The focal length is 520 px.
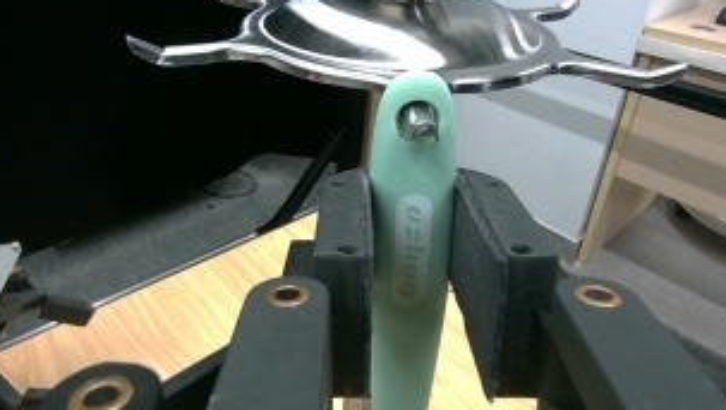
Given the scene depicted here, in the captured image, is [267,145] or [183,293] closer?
[183,293]

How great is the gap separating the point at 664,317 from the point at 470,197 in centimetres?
162.2

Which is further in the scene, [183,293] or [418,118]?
[183,293]

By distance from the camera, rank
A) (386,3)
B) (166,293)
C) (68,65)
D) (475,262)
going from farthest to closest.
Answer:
(68,65) → (166,293) → (386,3) → (475,262)

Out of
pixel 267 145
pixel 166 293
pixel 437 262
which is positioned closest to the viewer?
pixel 437 262

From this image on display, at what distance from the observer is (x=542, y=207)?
165.0 cm

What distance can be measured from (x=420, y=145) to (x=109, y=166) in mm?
1587

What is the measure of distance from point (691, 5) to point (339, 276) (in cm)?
173.1

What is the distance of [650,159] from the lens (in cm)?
138.0

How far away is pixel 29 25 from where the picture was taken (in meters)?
1.187

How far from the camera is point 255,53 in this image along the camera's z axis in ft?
0.395

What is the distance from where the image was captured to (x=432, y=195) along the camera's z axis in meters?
0.097

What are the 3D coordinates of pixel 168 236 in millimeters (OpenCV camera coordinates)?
(-607, 96, 1640)

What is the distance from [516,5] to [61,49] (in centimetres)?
121.3

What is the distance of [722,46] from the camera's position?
1.140 m

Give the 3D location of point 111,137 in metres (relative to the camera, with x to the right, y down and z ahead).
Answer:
(-0.709, -0.190, 1.460)

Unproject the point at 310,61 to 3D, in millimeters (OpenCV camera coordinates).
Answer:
(-12, -33, 118)

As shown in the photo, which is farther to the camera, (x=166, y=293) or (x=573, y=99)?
(x=573, y=99)

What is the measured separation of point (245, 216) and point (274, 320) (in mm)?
1726

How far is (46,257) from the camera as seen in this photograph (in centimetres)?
151.6

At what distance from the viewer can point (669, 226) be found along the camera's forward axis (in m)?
1.831

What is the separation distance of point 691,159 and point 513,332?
1475mm

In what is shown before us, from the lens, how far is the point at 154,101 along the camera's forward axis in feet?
4.905
